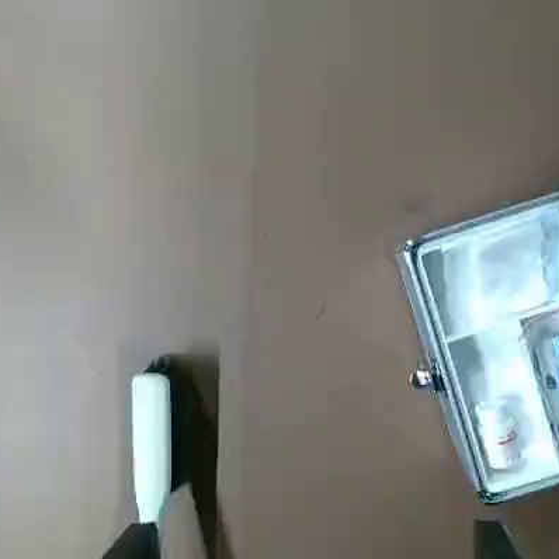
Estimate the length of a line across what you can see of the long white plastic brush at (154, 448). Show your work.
Real size: about 3.8 cm
Endpoints: (132, 449), (170, 448)
Size in pixels = sqrt((170 - 132)^2 + (449 - 448)^2) = 38 px
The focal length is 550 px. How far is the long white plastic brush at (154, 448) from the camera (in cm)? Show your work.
Distance from the camera = focal length * real size / size in pixels = 550 * 3.8 / 38 = 55.0 cm
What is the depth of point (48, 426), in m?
0.60
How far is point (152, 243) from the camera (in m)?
0.58
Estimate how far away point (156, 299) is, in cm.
58.4
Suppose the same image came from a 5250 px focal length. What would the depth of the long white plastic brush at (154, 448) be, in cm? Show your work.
Distance from the camera = focal length * real size / size in pixels = 5250 * 3.8 / 38 = 525.0 cm
